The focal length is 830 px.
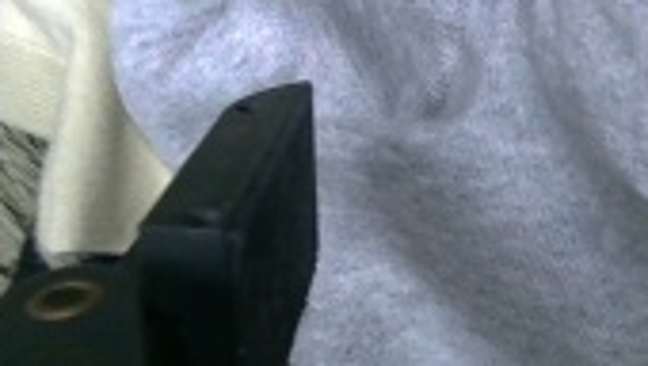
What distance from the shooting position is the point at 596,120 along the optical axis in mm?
129

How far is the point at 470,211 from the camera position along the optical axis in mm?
133

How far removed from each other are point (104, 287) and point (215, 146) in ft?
0.066

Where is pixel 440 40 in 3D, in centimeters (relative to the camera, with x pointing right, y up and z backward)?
(1.9, 2.3, -12.9)

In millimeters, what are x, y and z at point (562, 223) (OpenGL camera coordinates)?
(38, -6, -128)

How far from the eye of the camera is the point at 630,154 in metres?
0.130

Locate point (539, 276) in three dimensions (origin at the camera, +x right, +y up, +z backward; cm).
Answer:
(3.5, -1.5, -13.1)

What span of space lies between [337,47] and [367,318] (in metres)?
0.046

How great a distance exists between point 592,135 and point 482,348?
0.131ft

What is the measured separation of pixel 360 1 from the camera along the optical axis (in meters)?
0.135

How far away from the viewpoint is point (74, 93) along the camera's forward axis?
6.13 inches

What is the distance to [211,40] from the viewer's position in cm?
14.2

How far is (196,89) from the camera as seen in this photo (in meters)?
0.145

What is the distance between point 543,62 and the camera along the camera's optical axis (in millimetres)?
126

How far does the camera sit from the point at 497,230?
13.2cm

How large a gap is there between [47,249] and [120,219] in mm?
14
